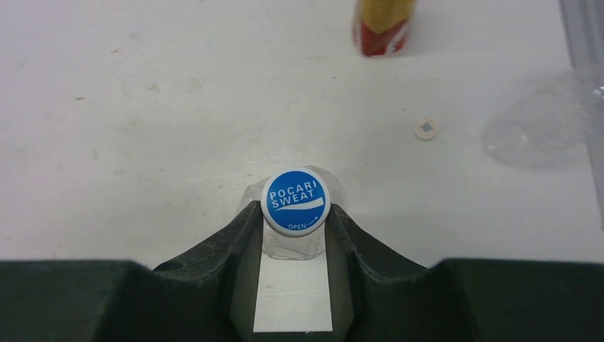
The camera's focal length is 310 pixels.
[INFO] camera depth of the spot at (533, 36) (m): 0.414
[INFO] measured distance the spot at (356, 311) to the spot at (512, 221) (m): 0.405
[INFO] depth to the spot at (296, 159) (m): 0.427
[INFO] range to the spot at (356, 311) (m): 0.070
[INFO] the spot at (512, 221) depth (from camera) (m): 0.384
